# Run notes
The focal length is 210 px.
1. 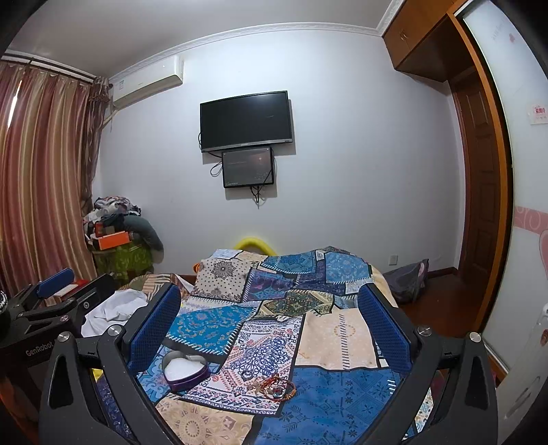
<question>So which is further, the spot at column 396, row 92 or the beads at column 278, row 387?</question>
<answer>The spot at column 396, row 92.</answer>
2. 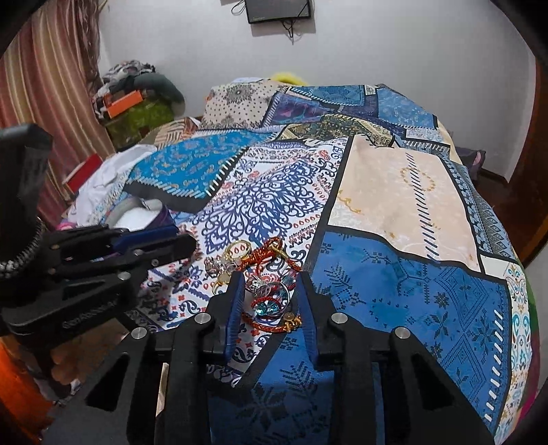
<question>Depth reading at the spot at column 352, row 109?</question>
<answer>Roughly 0.55 meters.</answer>
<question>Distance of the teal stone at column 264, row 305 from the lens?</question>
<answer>Roughly 0.12 meters.</answer>
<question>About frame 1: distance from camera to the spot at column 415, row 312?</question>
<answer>Roughly 1.23 meters.</answer>
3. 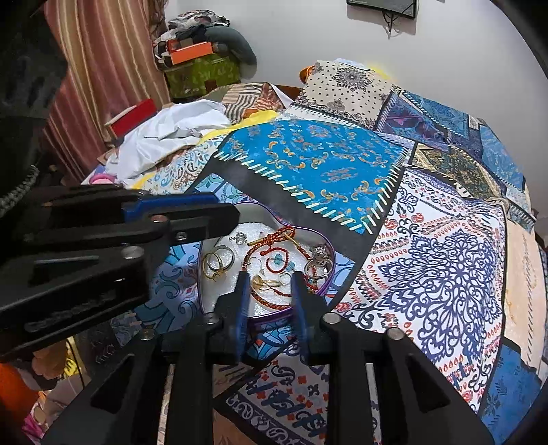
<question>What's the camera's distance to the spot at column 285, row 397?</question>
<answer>Roughly 0.08 meters.</answer>
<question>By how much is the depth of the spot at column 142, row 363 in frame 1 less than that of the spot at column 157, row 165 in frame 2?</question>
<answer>0.27 meters.</answer>
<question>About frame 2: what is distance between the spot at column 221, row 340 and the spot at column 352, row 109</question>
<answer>Roughly 0.69 meters.</answer>
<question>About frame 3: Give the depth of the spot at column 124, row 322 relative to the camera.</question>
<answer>Roughly 0.14 meters.</answer>
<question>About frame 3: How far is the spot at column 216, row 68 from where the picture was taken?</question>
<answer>Roughly 1.16 meters.</answer>
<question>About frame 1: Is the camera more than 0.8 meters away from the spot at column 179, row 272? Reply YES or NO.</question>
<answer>YES.</answer>
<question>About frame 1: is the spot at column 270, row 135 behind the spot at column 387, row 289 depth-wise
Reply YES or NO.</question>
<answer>YES.</answer>
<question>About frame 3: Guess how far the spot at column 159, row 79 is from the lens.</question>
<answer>Roughly 1.20 meters.</answer>
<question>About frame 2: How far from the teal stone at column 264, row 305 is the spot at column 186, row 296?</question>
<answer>Roughly 0.05 meters.</answer>
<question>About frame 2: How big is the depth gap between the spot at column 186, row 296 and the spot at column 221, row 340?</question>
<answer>Roughly 0.07 meters.</answer>
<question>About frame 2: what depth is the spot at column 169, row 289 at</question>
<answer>Roughly 0.14 meters.</answer>
